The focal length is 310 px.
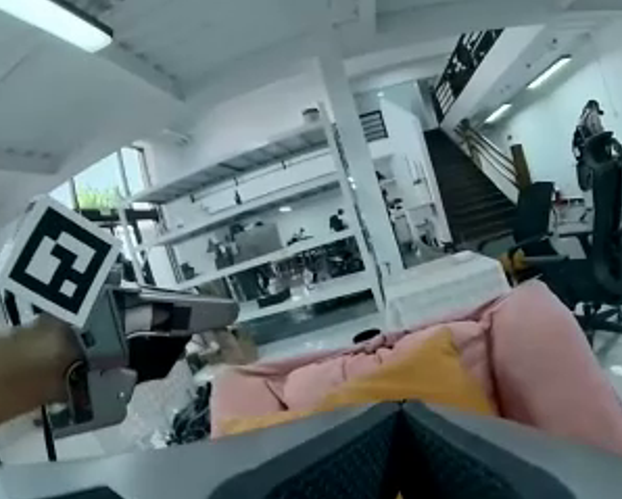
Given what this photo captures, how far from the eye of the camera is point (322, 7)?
2.301 meters

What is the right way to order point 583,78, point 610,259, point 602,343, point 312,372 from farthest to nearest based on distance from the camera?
1. point 583,78
2. point 602,343
3. point 610,259
4. point 312,372

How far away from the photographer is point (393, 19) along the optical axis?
246.3 centimetres

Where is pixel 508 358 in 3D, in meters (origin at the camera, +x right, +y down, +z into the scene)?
(0.299, 0.175, 0.413)

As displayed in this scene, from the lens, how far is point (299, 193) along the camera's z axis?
8.050 ft

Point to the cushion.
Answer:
[357, 385]

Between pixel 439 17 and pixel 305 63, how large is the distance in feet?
4.319

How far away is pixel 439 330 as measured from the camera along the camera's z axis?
1.544 ft

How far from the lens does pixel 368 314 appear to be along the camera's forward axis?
2793 mm

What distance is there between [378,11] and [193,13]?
5.123 ft

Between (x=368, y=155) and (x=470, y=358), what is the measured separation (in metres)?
2.346

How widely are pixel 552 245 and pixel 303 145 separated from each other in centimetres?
208.9

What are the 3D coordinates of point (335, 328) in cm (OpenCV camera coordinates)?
(19.6, 70.1, 277.5)

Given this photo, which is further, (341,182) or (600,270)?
(341,182)

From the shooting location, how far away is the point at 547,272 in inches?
54.83

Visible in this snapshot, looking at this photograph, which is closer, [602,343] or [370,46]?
[602,343]

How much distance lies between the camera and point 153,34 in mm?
2166

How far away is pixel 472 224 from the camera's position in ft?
14.417
